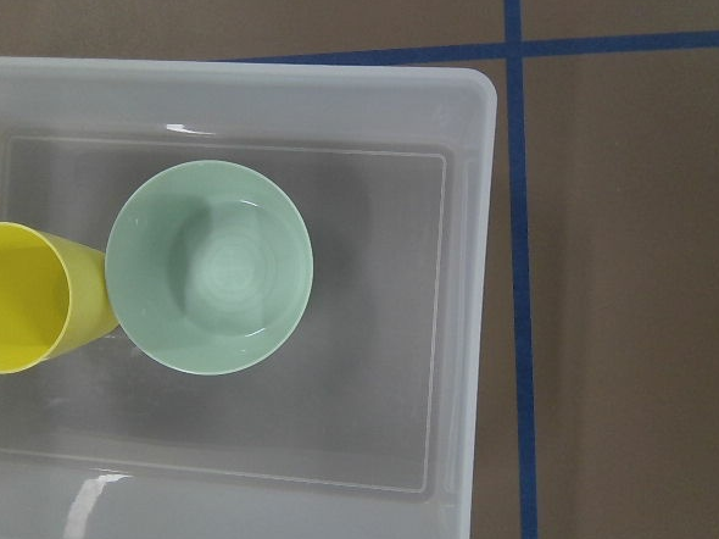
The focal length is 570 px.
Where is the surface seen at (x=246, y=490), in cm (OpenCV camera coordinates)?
(-7.0, 13.8, 35.3)

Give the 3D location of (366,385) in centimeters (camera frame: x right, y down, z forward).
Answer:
(0.4, 7.2, 35.0)

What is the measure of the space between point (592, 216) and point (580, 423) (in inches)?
4.89

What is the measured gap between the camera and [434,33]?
35.3cm

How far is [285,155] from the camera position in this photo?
0.359 m

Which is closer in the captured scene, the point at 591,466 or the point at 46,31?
the point at 591,466

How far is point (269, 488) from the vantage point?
352mm

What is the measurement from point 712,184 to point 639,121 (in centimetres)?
5.7

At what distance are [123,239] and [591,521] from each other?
12.67 inches

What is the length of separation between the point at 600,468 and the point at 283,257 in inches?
9.03

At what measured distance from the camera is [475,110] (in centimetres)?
27.0

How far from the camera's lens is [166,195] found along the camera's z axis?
0.334 m

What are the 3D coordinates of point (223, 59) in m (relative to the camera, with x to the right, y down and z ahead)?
(-0.087, -0.135, 0.366)

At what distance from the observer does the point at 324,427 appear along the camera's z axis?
352 millimetres

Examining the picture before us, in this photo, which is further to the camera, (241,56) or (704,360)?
(241,56)

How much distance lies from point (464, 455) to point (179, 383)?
0.198 meters

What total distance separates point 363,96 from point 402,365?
0.528 feet

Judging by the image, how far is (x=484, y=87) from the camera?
0.250 m

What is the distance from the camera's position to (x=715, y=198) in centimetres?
33.3

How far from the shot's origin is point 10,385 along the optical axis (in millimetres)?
373
